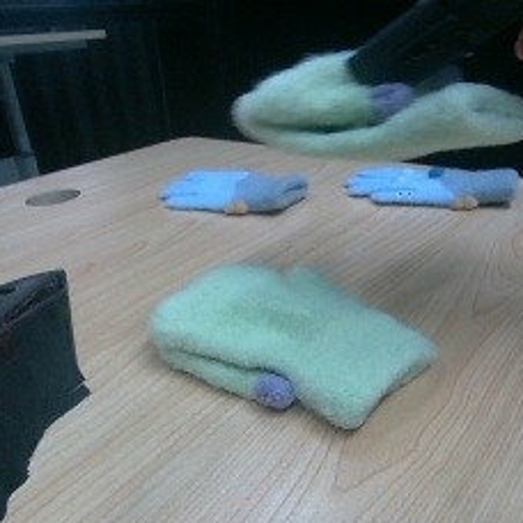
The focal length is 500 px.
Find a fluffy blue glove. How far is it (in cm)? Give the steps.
Location: (232, 191)
Edges: (161, 191), (306, 191)
Size in the image = 306 - 161 = 145 px
Actual size: about 12.9 cm
Distance from the camera = focal length * actual size / size in the image = 500 * 12.9 / 145 = 44.5 cm
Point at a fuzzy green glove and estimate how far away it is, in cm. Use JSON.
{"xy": [260, 329], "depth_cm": 20.9}
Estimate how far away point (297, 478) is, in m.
0.163
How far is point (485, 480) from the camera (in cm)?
15.8
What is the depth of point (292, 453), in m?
0.173
